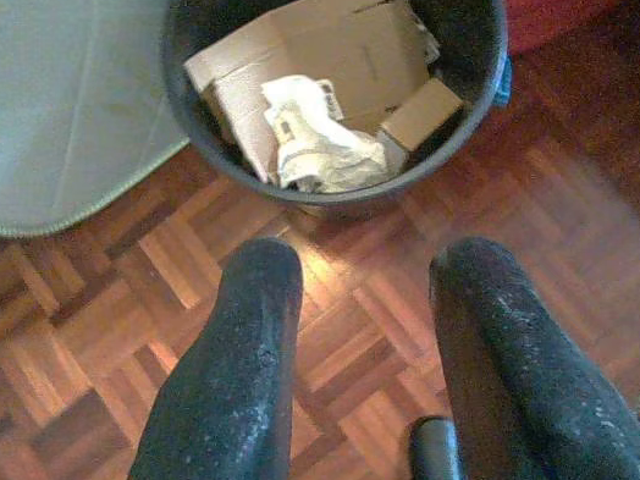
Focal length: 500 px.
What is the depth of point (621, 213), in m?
0.645
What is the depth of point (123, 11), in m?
0.461
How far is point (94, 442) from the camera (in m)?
0.674
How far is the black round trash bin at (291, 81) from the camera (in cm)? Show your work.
Real size ≈ 29.4 cm
Edge pixels: (166, 81), (498, 81)
Apparent size = 498 − 166 = 332 px
Depth = focal length × real size / apparent size = 500 × 29.4 / 332 = 44.3 cm
